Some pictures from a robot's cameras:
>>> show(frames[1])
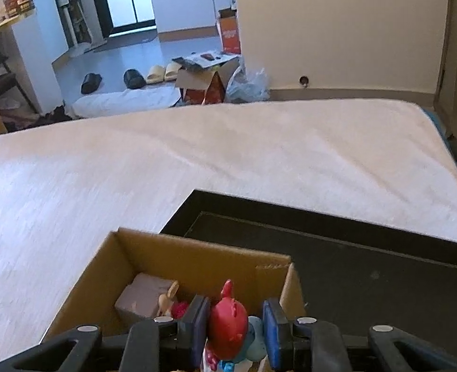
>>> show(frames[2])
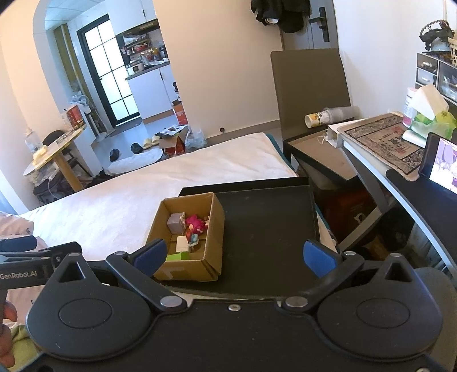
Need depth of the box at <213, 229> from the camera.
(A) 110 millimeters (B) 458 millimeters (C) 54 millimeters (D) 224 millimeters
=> (B) 458 millimeters
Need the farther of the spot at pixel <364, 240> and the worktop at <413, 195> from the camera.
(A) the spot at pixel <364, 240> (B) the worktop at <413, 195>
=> (A) the spot at pixel <364, 240>
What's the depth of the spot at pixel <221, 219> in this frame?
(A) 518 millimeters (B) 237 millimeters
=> (A) 518 millimeters
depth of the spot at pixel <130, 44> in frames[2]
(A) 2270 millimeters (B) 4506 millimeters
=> (A) 2270 millimeters
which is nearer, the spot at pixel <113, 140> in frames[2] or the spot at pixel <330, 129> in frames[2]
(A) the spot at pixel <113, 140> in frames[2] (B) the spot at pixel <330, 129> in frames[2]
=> (B) the spot at pixel <330, 129> in frames[2]
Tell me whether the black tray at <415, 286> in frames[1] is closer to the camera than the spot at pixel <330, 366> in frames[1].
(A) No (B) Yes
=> (A) No
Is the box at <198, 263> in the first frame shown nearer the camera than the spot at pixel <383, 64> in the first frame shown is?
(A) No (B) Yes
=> (B) Yes
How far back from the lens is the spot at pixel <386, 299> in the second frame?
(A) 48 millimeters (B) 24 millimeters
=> (A) 48 millimeters
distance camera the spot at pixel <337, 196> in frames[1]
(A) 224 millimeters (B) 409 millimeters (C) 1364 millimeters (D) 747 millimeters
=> (B) 409 millimeters
